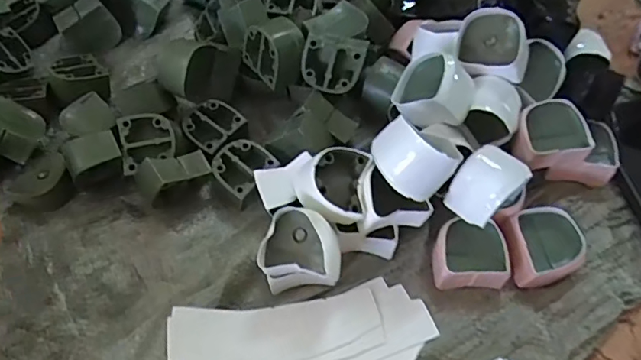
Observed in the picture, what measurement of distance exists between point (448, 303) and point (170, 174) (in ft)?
0.694

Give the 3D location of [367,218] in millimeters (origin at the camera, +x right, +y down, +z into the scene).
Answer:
(30, 24, 320)

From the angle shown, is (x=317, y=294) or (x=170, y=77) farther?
(x=170, y=77)

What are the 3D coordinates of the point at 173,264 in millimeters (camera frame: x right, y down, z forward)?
(-103, 59, 346)

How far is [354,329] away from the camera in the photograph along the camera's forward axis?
330mm

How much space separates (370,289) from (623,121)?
0.927ft

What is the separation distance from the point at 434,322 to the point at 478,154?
0.377 ft

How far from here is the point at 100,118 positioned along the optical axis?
40.2cm

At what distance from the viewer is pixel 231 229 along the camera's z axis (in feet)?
1.219

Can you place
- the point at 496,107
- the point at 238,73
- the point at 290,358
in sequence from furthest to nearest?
1. the point at 238,73
2. the point at 496,107
3. the point at 290,358

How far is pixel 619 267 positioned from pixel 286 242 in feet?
0.764

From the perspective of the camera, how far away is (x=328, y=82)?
0.376 meters

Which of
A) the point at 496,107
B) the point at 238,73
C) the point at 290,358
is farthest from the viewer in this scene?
the point at 238,73

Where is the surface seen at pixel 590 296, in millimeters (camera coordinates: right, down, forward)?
(176, 76, 331)

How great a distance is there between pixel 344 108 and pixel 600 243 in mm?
220

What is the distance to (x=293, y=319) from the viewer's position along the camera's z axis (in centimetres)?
32.9

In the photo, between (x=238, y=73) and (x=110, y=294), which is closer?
(x=110, y=294)

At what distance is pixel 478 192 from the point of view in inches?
12.90

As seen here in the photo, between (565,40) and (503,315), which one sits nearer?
(503,315)

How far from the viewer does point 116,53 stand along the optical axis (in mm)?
469

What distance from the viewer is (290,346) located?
0.321 meters

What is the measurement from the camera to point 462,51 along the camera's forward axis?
37.0cm

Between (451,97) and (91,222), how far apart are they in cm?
27.5
